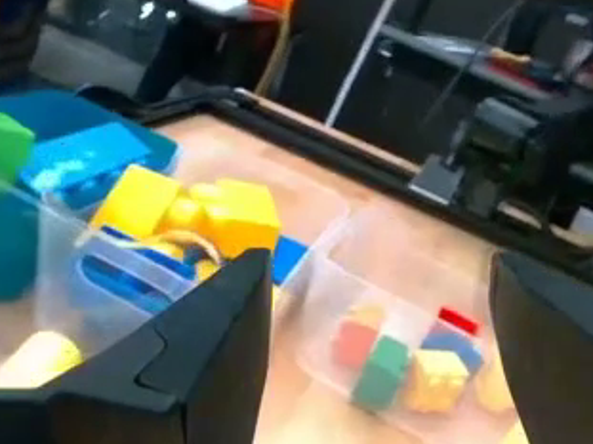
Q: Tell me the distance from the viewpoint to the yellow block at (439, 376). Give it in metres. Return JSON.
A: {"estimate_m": 0.357}
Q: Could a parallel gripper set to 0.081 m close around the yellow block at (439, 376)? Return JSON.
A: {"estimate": true}
